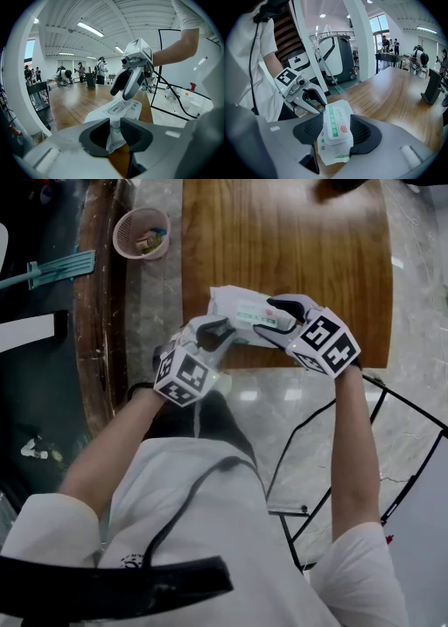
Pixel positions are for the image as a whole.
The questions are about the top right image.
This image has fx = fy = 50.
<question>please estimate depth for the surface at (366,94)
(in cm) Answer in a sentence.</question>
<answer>In camera coordinates, the surface at (366,94) has a depth of 24.4 cm.</answer>
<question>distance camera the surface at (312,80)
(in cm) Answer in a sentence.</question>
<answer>From the lens, the surface at (312,80) is about 135.0 cm away.</answer>
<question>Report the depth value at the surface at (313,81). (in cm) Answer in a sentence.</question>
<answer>The surface at (313,81) appears at a camera distance of 135.5 cm.</answer>
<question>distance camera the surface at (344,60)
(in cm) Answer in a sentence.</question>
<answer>In this image, the depth of the surface at (344,60) is roughly 102.5 cm.</answer>
